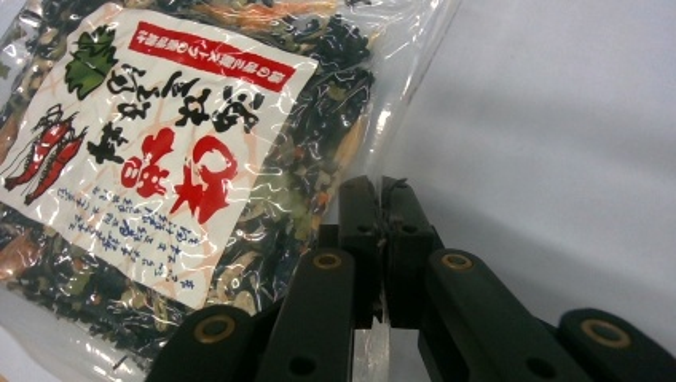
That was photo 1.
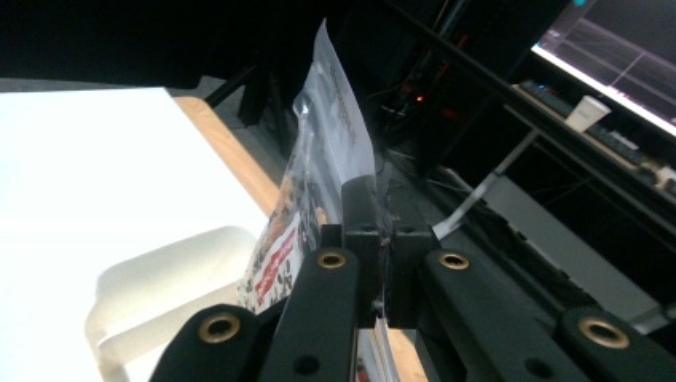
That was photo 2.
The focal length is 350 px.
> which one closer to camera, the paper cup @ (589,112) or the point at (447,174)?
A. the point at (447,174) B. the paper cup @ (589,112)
B
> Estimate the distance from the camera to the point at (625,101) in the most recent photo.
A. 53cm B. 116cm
B
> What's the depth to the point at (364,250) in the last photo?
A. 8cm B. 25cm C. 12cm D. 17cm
A
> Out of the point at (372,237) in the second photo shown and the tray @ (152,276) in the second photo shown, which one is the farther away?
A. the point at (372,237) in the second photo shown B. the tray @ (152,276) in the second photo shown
B
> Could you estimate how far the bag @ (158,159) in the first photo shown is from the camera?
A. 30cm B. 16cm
B
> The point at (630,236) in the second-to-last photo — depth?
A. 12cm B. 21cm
A
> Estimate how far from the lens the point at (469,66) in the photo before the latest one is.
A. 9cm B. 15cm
B
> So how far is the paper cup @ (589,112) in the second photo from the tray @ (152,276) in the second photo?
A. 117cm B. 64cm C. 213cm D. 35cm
A
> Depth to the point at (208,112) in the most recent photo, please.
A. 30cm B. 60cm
B
